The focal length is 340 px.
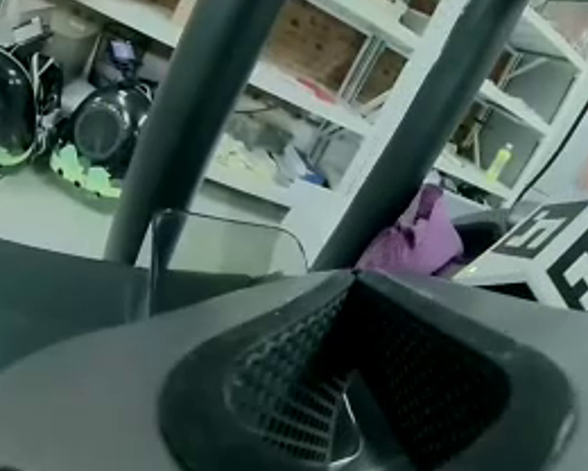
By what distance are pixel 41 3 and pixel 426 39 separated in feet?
6.662

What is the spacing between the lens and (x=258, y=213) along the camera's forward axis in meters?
1.632

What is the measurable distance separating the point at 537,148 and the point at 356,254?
1.868 meters

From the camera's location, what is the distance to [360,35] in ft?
5.516

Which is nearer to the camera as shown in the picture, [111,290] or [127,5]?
[111,290]

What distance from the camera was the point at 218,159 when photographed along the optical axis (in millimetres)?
1424

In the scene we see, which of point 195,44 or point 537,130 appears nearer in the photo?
point 195,44

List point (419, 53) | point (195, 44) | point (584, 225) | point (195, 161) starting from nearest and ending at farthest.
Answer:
point (584, 225)
point (195, 44)
point (195, 161)
point (419, 53)

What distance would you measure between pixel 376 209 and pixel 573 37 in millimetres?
2134

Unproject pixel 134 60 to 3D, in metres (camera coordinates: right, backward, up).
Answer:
(-0.568, -1.023, 0.552)

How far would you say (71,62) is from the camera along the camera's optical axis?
3.671ft

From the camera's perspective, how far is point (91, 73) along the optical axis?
135.6 cm

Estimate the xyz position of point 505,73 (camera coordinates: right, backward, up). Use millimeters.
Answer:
(1440, -1847, 1011)

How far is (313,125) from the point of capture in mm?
2008

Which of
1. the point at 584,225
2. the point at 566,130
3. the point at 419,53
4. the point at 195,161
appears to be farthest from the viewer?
the point at 566,130

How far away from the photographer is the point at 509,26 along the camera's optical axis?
22.3 centimetres

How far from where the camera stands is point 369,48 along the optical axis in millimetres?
1700

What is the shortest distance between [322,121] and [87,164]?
4.494ft

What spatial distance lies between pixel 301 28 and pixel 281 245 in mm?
1853

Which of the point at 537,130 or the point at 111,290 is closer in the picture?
the point at 111,290

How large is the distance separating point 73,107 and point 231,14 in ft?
4.293

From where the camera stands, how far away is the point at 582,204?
14.9 centimetres

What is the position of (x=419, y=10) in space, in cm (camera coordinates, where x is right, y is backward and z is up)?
(72.3, -158.1, 127.0)
